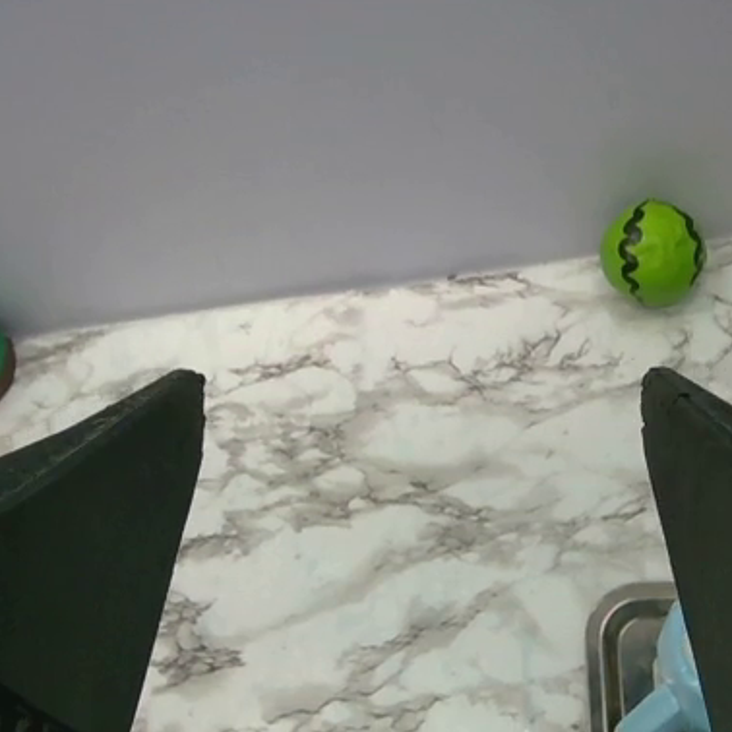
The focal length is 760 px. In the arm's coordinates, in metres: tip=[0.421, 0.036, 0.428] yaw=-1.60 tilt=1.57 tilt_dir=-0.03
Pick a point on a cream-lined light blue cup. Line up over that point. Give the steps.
Cream-lined light blue cup: at (671, 709)
Where the gripper would land: (619, 721)
Error right in the picture ≈ 0.029 m
Error up in the picture ≈ 0.002 m
Picture right, in the arm's axes = (cos(yaw), sin(yaw)) = (cos(-1.60), sin(-1.60)) = (-0.029, -1.000)
Picture up, in the arm's axes = (-sin(yaw), cos(yaw)) = (1.000, -0.029)
Move = error right × picture right + error up × picture up = 0.029 × (-0.029, -1.000) + 0.002 × (1.000, -0.029) = (0.001, -0.029) m
Target = tip + move = (0.421, 0.036) + (0.001, -0.029) = (0.422, 0.007) m
Length of the move = √(0.001² + (-0.029)²) = 0.029 m
Lined up before moving (within 0.02 m)? 0.029 ≥ 0.02, so no
